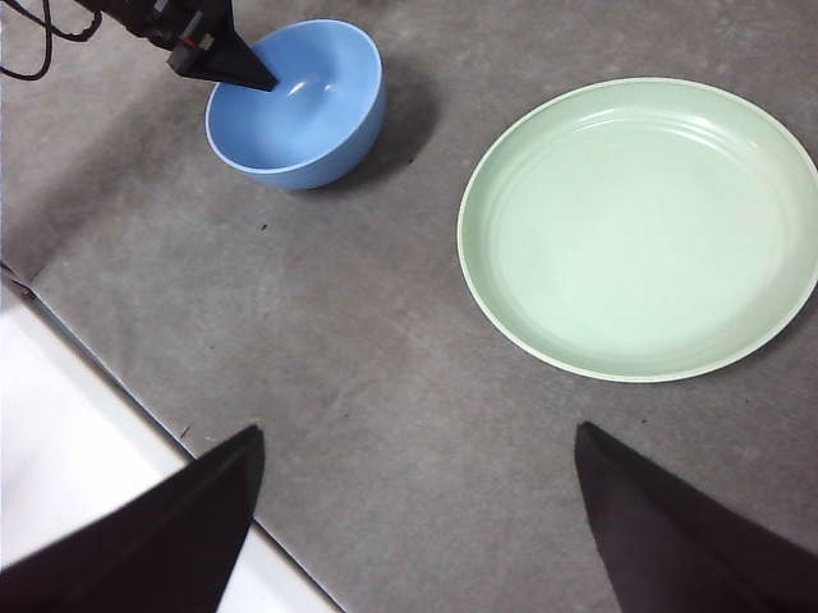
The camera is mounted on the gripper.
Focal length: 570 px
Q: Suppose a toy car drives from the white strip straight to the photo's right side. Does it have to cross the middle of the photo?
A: yes
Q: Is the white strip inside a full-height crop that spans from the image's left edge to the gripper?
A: yes
